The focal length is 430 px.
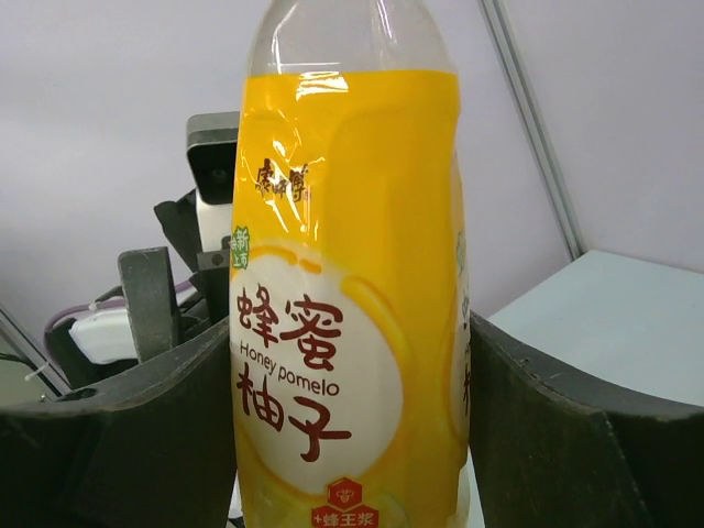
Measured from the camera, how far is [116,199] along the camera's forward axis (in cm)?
71.8

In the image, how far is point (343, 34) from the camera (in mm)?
95

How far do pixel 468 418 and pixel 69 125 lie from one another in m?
0.792

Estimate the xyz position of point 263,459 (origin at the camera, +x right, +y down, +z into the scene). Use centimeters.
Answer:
(-2.2, 4.6, 10.3)

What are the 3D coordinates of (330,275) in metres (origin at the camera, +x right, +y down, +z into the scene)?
(-0.006, 0.002, 0.094)

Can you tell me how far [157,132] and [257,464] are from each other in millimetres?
738

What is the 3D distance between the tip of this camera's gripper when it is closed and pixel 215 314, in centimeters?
10.6

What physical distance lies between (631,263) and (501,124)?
1.239ft

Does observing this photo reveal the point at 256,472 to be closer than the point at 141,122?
Yes

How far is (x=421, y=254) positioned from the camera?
96 millimetres

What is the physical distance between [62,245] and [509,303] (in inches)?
33.57

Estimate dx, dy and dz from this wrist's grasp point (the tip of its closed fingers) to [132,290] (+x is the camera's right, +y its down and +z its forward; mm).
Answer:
(-100, -6, 43)

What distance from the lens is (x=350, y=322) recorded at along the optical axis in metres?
0.094

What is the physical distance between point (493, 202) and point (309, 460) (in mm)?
889

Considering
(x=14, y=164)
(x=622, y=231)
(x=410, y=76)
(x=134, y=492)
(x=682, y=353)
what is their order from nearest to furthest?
(x=134, y=492)
(x=410, y=76)
(x=682, y=353)
(x=14, y=164)
(x=622, y=231)

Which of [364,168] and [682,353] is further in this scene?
[682,353]

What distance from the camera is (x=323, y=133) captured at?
3.64 inches

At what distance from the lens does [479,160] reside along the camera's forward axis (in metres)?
0.885

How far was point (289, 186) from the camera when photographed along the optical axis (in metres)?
0.095

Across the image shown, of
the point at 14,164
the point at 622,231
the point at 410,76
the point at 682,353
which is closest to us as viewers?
the point at 410,76

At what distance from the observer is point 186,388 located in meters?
0.088

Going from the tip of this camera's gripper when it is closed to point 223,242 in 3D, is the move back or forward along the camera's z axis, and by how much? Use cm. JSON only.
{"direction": "forward", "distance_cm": 6.7}

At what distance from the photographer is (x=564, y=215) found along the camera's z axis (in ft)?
3.102

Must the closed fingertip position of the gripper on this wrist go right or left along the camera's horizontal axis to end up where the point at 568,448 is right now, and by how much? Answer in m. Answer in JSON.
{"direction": "right", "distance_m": 0.034}

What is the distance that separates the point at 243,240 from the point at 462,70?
85.5cm

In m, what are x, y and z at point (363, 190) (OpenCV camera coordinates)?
(0.001, -0.016, 0.093)

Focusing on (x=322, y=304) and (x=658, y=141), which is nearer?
(x=322, y=304)
